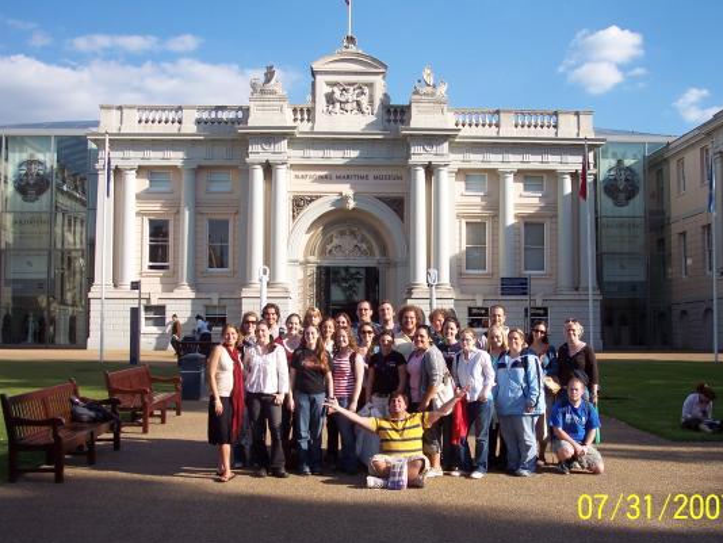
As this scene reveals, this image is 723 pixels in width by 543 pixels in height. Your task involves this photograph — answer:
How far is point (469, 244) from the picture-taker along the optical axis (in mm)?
38691

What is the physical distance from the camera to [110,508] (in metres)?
7.85

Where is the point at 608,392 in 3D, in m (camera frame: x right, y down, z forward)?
(5.63, 2.74, 18.41)

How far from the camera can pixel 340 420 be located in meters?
9.73

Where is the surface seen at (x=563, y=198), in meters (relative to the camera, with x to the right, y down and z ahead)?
(9.52, -3.44, 38.11)

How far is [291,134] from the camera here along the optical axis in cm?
3677

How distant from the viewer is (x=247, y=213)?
37516mm

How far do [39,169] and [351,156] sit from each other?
66.1 ft

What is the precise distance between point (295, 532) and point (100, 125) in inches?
1352

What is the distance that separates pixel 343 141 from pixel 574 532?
3163 centimetres

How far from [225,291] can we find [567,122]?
1800cm

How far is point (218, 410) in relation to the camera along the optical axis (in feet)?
30.2

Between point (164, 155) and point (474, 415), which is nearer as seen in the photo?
point (474, 415)

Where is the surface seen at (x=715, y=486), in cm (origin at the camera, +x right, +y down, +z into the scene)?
(380, 231, 864)

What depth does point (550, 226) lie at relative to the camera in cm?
3858

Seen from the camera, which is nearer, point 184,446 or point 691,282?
point 184,446

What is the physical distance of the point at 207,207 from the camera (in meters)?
38.3

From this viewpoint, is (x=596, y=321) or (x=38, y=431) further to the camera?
(x=596, y=321)

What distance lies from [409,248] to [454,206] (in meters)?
3.03

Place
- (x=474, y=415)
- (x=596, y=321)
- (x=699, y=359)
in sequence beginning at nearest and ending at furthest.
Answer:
(x=474, y=415) → (x=699, y=359) → (x=596, y=321)

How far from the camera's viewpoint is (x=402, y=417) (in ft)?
30.3

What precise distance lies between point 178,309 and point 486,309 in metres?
14.2

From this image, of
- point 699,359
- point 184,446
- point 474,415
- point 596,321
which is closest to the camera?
point 474,415
